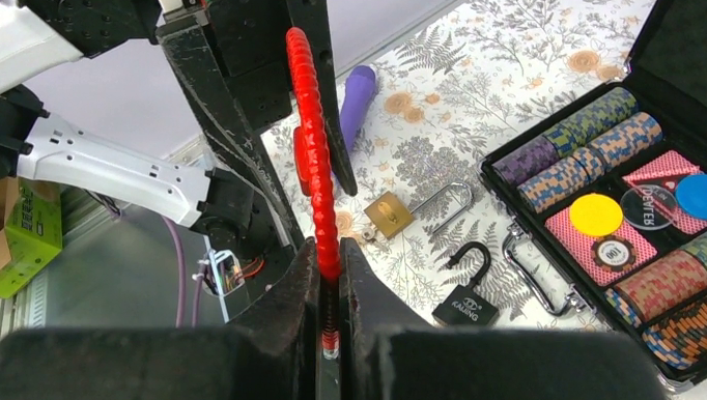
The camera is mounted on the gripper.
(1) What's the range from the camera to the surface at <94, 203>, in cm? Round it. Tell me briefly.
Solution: Close to 88 centimeters.
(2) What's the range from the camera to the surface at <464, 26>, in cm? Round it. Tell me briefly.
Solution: Close to 74 centimeters.
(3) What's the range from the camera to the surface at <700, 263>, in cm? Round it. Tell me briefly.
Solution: Close to 41 centimeters.
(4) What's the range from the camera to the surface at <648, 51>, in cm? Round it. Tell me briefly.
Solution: Close to 52 centimeters.
